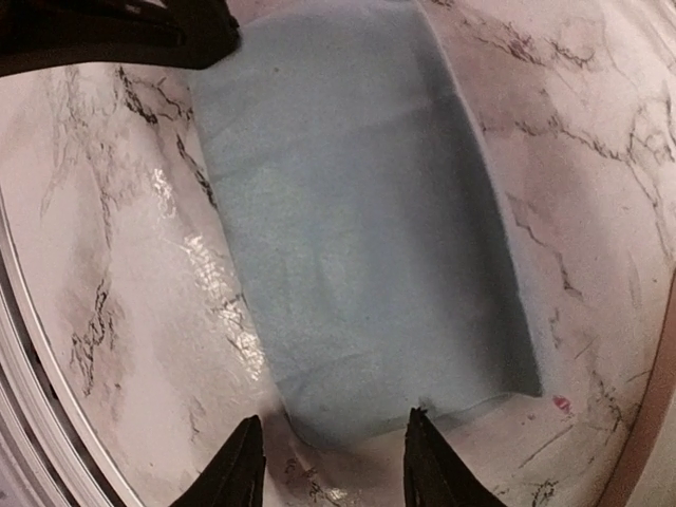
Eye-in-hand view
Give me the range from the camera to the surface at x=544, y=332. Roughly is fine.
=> 4 inches
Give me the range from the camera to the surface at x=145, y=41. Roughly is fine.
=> 3 inches
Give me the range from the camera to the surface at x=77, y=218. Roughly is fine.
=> 4 inches
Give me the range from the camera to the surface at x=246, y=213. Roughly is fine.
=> 4 inches
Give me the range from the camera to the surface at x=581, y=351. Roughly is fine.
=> 4 inches
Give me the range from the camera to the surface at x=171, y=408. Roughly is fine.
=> 4 inches
